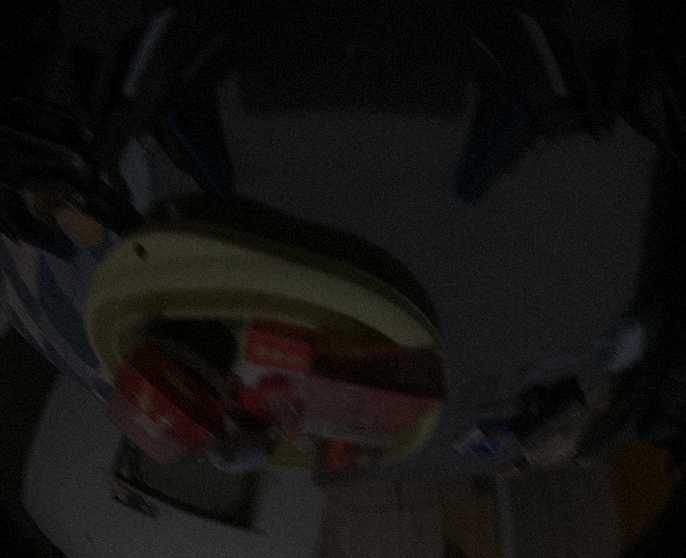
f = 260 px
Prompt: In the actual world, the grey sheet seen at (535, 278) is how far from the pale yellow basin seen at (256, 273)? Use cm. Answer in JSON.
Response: {"estimate_cm": 14.4}

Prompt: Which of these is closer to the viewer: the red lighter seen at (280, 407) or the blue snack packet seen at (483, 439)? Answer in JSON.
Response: {"estimate": "red lighter"}

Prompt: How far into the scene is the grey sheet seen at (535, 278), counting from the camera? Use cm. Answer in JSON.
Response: {"estimate_cm": 12.3}

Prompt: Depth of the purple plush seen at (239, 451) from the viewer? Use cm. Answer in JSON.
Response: {"estimate_cm": 15.1}

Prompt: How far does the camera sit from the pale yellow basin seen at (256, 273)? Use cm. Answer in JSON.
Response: {"estimate_cm": 8.0}

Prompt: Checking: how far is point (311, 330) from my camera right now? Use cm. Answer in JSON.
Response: {"estimate_cm": 12.6}

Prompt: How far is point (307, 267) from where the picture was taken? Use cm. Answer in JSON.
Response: {"estimate_cm": 8.2}

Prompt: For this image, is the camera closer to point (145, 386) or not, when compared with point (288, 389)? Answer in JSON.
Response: {"estimate": true}

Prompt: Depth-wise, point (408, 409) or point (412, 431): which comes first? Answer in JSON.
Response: {"estimate": "point (408, 409)"}

